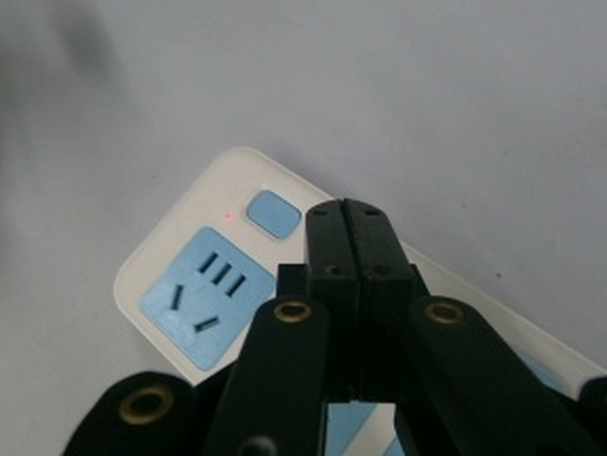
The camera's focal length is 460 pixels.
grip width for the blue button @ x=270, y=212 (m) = 0.012
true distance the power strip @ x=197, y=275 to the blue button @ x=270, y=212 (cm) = 3.1
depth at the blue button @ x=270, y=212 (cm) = 15.0
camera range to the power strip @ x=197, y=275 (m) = 0.146
